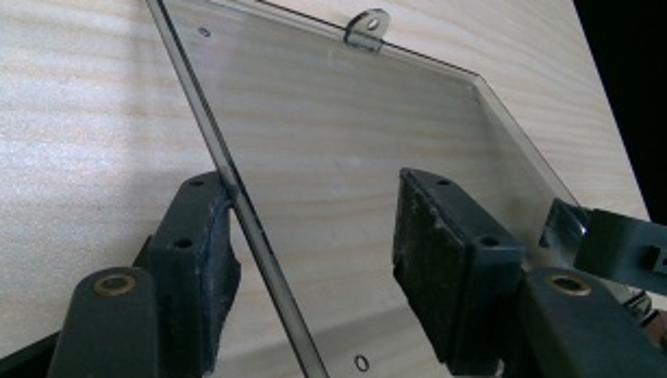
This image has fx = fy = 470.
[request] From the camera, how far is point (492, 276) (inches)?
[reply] 3.0 inches
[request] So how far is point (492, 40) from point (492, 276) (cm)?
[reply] 25.3 centimeters
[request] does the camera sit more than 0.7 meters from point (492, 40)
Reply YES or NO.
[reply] NO
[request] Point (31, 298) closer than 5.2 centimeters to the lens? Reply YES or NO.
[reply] NO
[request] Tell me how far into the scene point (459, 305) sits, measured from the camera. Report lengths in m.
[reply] 0.079 meters
